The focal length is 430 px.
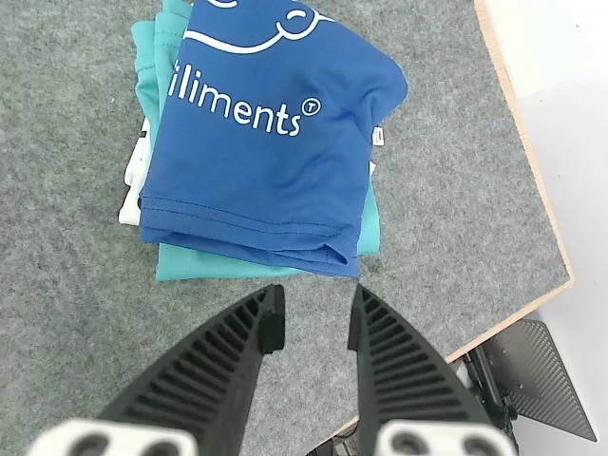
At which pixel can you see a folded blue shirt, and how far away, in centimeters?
[276, 134], 26.8 centimeters

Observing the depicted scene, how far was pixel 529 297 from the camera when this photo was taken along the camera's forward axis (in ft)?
1.35

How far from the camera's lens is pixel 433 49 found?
389 millimetres

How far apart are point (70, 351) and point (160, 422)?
23.6 cm

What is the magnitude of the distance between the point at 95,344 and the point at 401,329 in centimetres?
24.0

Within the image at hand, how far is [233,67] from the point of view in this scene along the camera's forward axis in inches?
10.08

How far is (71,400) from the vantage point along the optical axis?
0.891 feet

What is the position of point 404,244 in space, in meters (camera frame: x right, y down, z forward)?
(0.078, 0.014, 0.367)

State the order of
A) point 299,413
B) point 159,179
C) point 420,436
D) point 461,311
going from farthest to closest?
point 461,311, point 299,413, point 159,179, point 420,436

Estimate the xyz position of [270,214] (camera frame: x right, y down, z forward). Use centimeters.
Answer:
(-2.7, -0.9, 26.7)

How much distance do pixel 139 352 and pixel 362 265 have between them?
0.583ft

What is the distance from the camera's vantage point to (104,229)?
284 mm

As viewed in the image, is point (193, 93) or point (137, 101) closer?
point (193, 93)

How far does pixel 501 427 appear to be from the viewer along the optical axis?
3.271ft

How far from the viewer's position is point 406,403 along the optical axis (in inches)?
3.39

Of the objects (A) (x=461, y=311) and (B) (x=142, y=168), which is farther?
(A) (x=461, y=311)

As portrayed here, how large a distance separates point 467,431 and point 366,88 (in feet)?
0.80

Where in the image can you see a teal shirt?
(190, 261)

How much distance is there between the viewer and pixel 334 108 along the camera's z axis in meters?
0.28
